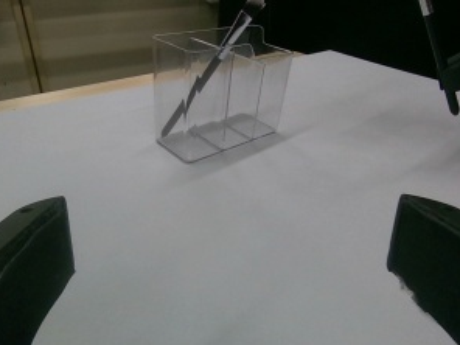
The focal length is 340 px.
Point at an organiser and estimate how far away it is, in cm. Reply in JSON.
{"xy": [221, 94], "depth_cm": 29.0}
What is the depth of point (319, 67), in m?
0.583
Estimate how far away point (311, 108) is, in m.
0.433
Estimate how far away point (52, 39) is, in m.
1.358
